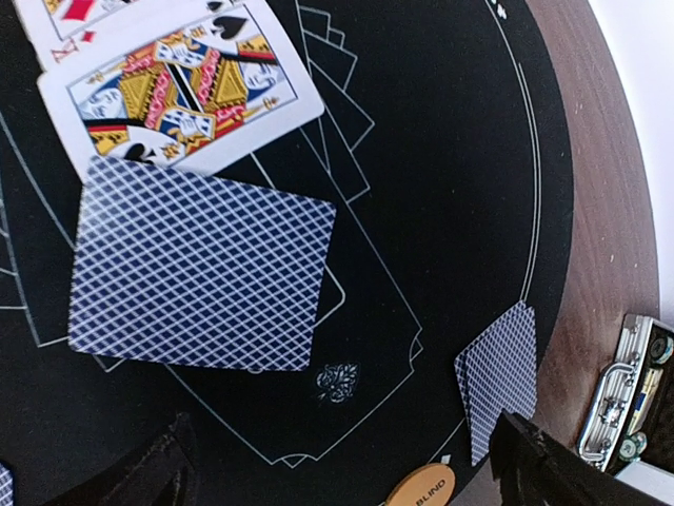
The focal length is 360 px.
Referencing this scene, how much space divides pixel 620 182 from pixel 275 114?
1.065 ft

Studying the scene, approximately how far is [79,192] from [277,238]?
0.224ft

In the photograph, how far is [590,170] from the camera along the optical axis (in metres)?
0.23

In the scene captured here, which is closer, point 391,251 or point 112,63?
point 112,63

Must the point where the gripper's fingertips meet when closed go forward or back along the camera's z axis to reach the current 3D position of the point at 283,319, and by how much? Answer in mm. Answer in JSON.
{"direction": "forward", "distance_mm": 31}

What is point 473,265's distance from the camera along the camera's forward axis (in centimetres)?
16.5

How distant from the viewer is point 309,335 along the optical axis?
0.13 m

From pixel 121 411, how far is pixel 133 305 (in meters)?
0.04

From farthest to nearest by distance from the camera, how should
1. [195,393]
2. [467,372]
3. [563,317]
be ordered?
1. [563,317]
2. [467,372]
3. [195,393]

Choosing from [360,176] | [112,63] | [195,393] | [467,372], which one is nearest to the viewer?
[112,63]

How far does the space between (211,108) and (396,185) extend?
7.7 centimetres

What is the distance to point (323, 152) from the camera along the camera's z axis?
12.6 centimetres

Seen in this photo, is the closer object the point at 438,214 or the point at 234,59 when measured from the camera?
the point at 234,59

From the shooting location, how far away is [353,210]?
0.13m

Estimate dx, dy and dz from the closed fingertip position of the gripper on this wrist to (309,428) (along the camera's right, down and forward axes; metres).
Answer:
(-0.015, 0.017, 0.039)

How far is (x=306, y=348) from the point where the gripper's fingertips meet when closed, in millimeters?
43

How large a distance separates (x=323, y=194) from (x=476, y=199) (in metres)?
0.08

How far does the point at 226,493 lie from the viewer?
0.12 metres

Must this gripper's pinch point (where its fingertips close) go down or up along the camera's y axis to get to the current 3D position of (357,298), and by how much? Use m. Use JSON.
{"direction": "up", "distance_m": 0.036}

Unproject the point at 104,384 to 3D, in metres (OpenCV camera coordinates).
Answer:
(-0.079, 0.045, 0.096)

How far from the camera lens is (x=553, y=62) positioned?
0.20 m

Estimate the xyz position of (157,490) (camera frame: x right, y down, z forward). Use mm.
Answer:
(-46, 60, 67)

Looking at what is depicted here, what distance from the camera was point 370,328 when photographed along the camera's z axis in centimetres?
14.0

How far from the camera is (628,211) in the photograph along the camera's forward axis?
27.7cm

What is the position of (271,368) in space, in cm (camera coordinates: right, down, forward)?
(-2.5, 4.2, 12.2)

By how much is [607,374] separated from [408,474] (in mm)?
245

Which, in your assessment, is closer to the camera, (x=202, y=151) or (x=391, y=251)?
(x=202, y=151)
